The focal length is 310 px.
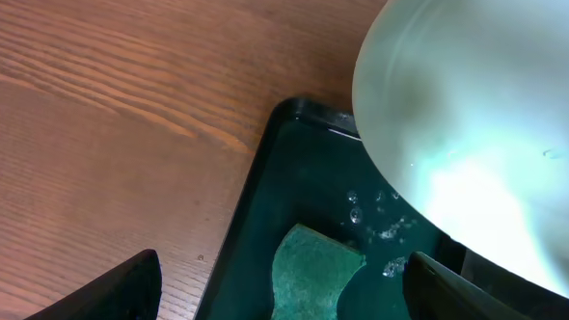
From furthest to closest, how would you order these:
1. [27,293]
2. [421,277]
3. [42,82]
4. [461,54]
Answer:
[42,82], [27,293], [461,54], [421,277]

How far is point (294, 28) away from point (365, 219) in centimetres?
20.6

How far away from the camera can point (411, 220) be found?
292mm

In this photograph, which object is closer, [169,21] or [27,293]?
[27,293]

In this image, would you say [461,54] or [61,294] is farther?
[61,294]

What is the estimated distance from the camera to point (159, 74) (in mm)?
307

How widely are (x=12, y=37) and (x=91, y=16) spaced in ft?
0.253

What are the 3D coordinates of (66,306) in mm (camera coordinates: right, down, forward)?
(-43, 29, 61)

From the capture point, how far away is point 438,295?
3.02 inches

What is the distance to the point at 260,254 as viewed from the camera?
0.279m

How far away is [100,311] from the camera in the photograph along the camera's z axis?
2.58 inches

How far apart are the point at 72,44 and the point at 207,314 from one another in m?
0.290

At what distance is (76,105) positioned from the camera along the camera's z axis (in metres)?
0.296

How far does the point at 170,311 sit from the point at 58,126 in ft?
0.655

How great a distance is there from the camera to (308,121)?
0.302 m

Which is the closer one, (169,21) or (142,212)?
(142,212)

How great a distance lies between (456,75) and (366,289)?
0.703 feet

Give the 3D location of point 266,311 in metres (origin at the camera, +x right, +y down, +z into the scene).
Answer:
(-0.015, 0.131, 0.270)

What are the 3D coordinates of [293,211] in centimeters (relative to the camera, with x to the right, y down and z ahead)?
(0.8, 4.7, 28.8)

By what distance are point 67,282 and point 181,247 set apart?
0.100 metres

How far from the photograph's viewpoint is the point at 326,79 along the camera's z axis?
31.8 cm

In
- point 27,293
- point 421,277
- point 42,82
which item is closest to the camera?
point 421,277

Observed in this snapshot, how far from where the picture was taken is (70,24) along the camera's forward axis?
0.311m
